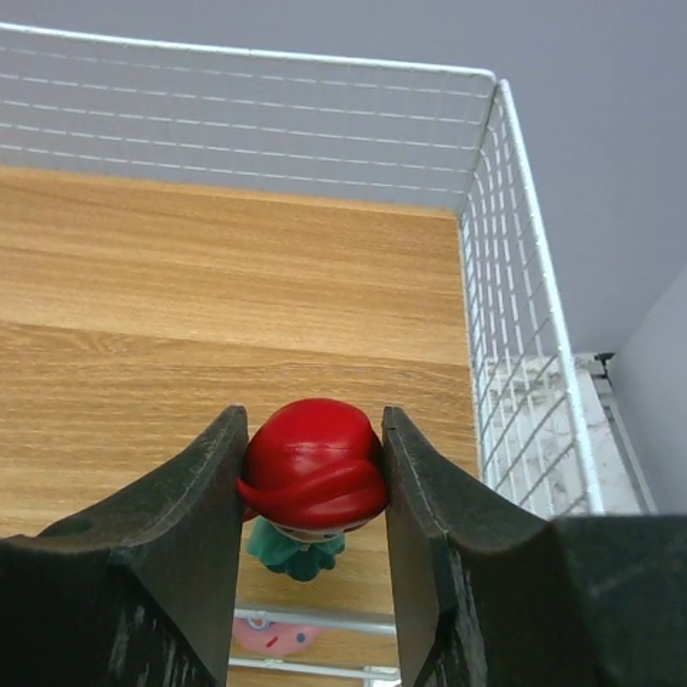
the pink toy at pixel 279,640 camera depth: 0.290 meters
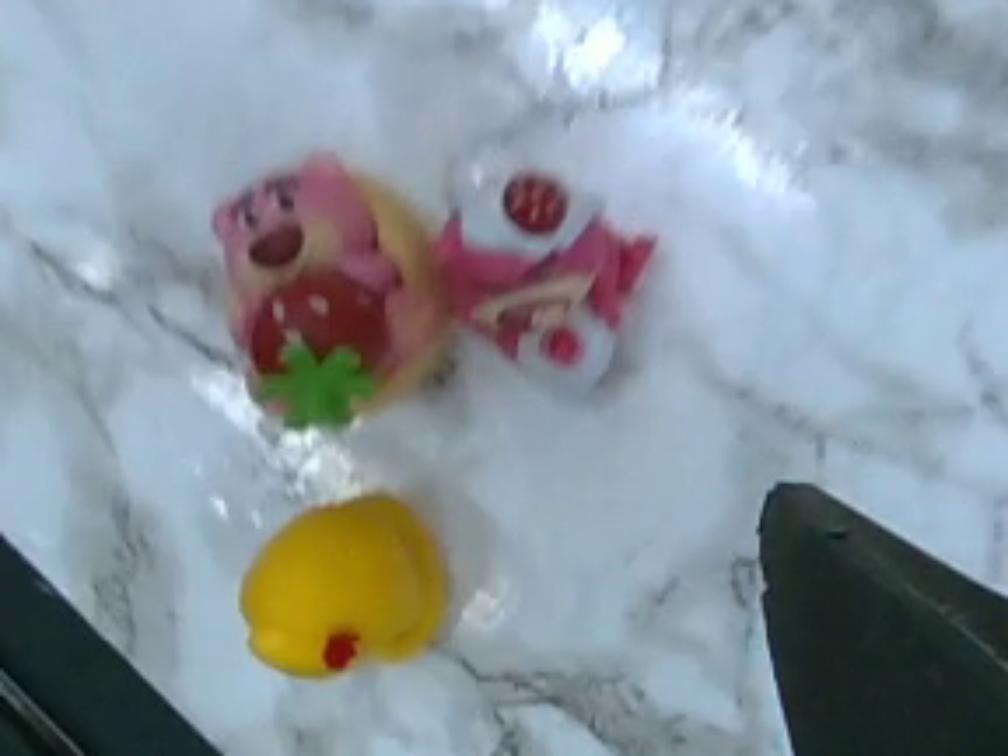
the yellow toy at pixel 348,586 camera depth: 0.296 meters
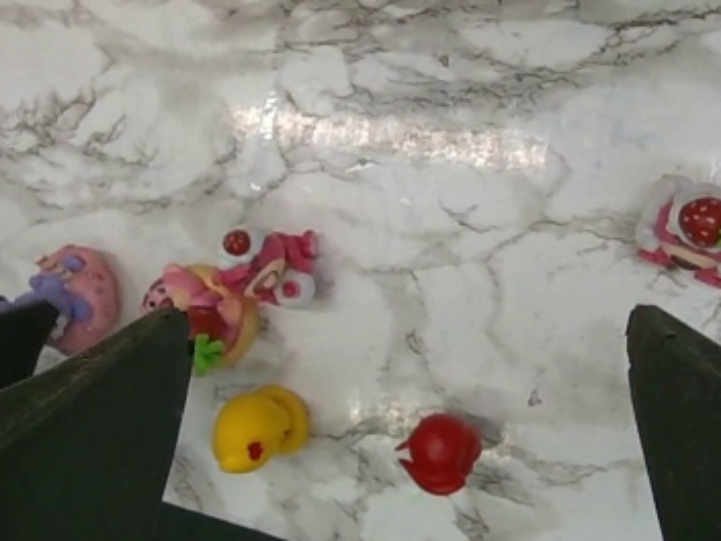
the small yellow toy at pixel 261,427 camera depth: 0.400 meters
